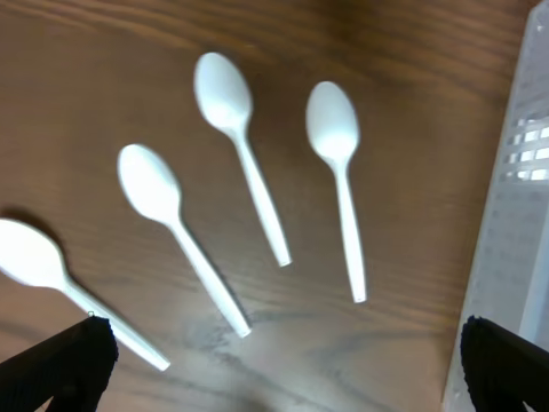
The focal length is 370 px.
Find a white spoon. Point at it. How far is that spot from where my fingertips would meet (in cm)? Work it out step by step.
Where the fingertips would meet: pixel (279, 338), depth ≈ 9.5 cm
White spoon: pixel (332, 126), depth ≈ 27.6 cm
Forward = object depth - fingertip depth = 27.6 - 9.5 = 18.1 cm
Right of the fingertips ≈ 3.8 cm
Down from the fingertips ≈ -9.3 cm
Total distance = √(forward² + right² + down²) = √(18.1² + 3.8² + (-9.3)²) = 20.7 cm
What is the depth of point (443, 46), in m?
0.282
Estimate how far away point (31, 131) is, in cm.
27.8
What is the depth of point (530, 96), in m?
0.257
